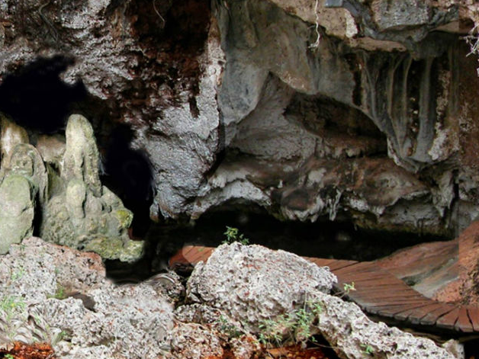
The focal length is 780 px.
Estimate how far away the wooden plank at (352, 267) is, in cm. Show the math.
Endpoints: (329, 265), (370, 265)
True span ~ 34.7 cm
Apparent span = 370 - 329 = 41 px
Distance from the camera = focal length * true span / apparent span = 780 * 34.7 / 41 = 660.1 cm
